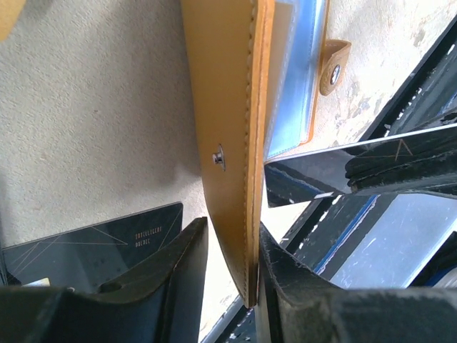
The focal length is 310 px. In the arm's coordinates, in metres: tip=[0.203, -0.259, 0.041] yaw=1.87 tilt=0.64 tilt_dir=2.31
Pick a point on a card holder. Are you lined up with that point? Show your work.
Card holder: at (245, 33)
Going straight down, the gripper lands at: (194, 188)
Gap right in the image ~ -0.009 m (measured parallel to the ground, though from here the point appears right of the landing spot)
Gap up in the image ~ 0.089 m
Image right, in the arm's axes = (cos(yaw), sin(yaw)) = (cos(1.87), sin(1.87)) = (-0.295, 0.956)
Image up, in the arm's axes = (-sin(yaw), cos(yaw)) = (-0.956, -0.295)
Move = gap right * image right + gap up * image up = -0.009 * (-0.295, 0.956) + 0.089 * (-0.956, -0.295) = (-0.082, -0.035) m
Target = tip + move = (0.203, -0.259) + (-0.082, -0.035) = (0.121, -0.294) m
Distance to move = sqrt((-0.082)**2 + (-0.035)**2) = 0.089 m
Lined up (within 0.02 m)? 0.089 >= 0.02, so no
